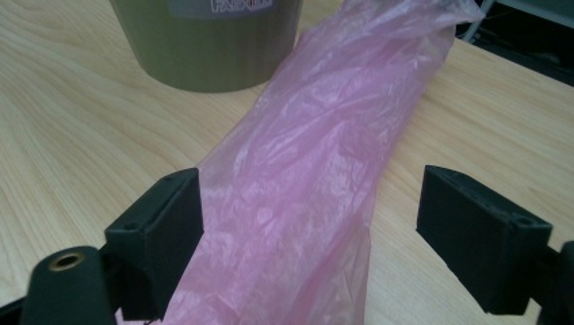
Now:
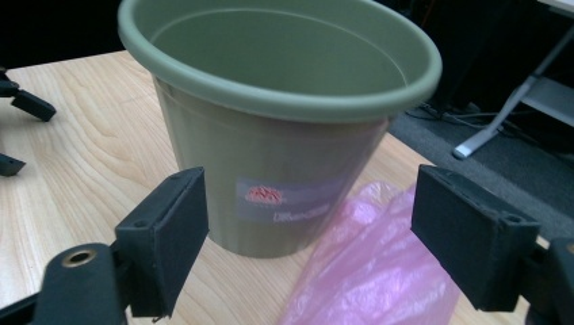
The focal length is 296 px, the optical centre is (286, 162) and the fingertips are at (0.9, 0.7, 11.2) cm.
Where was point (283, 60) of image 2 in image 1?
out of view
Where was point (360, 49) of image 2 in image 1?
out of view
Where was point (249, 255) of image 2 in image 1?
[205, 91]
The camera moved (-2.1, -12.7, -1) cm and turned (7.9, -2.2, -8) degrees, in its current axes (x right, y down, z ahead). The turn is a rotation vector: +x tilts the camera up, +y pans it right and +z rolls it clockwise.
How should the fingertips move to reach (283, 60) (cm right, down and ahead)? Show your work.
Same point in image 1: out of view, so can't triangulate
Estimated depth ≈ 29.9 cm
Right of the camera = (x - centre x) × depth / focal length = (283 - 286) × 29.9 / 296 = -0.3 cm
Down from the camera = (y - centre y) × depth / focal length = (60 - 162) × 29.9 / 296 = -10.3 cm
Offset = (right, down, depth) - fingertips = (-0.3, -10.3, 29.9) - (0.9, 0.7, 11.2) = (-1.2, -11.0, 18.7) cm
Between the fingers? no
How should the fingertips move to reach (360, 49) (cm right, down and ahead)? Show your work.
Same point in image 1: out of view, so can't triangulate
Estimated depth ≈ 26.8 cm
Right of the camera = (x - centre x) × depth / focal length = (360 - 286) × 26.8 / 296 = 6.7 cm
Down from the camera = (y - centre y) × depth / focal length = (49 - 162) × 26.8 / 296 = -10.2 cm
Offset = (right, down, depth) - fingertips = (6.7, -10.2, 26.8) - (0.9, 0.7, 11.2) = (5.8, -10.9, 15.6) cm
Between the fingers? no
